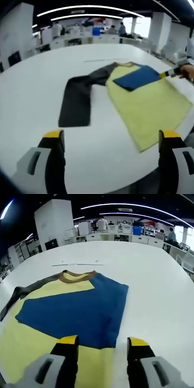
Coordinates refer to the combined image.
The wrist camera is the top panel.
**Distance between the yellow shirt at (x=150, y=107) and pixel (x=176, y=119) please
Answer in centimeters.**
Straight line: 11.0 cm.

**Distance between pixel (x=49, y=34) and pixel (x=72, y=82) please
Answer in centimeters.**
Straight line: 232.0 cm.

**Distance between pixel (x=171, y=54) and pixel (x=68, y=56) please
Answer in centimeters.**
Straight line: 444.4 cm.

